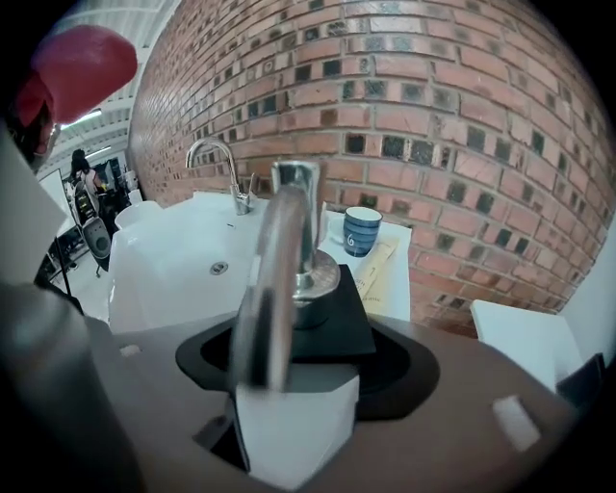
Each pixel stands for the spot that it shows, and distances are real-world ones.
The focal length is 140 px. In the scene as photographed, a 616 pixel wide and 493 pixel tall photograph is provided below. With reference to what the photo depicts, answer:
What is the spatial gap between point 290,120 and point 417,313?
70.8 centimetres

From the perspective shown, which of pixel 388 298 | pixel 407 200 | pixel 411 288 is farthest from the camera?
pixel 411 288

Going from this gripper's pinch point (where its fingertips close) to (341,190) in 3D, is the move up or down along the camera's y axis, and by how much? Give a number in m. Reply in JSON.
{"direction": "up", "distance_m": 0.178}

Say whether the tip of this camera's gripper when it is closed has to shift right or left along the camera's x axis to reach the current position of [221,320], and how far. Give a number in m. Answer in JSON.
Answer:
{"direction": "left", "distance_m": 0.047}

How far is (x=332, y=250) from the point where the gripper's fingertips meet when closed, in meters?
0.228

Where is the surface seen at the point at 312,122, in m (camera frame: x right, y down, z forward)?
(0.014, -0.284, 0.299)

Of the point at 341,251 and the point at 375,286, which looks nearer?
the point at 375,286

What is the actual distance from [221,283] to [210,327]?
21.0 cm

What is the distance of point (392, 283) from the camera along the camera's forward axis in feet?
0.734

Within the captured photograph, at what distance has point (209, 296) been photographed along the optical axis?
22.2cm

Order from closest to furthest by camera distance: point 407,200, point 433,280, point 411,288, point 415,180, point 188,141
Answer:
point 415,180 < point 407,200 < point 433,280 < point 411,288 < point 188,141

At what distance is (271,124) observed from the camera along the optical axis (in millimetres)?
345

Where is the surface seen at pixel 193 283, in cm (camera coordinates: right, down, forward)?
(-22.3, 8.7, 24.1)

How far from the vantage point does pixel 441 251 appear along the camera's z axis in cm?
28.8

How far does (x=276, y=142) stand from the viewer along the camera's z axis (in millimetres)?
369

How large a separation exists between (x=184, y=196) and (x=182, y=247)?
0.862 metres

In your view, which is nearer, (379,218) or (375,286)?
(375,286)

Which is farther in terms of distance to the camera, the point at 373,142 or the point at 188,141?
the point at 188,141

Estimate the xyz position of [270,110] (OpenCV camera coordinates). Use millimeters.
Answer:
(-99, -362, 323)

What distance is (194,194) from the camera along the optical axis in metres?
0.703

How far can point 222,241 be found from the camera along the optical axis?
363 mm

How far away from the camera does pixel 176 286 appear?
0.748 feet

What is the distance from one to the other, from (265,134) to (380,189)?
0.357m

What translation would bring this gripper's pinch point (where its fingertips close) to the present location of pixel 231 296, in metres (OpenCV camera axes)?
(-0.121, 0.043, 0.119)

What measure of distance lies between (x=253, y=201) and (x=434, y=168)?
1.648ft

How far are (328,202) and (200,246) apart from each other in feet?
1.194

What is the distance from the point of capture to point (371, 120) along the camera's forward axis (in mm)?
241
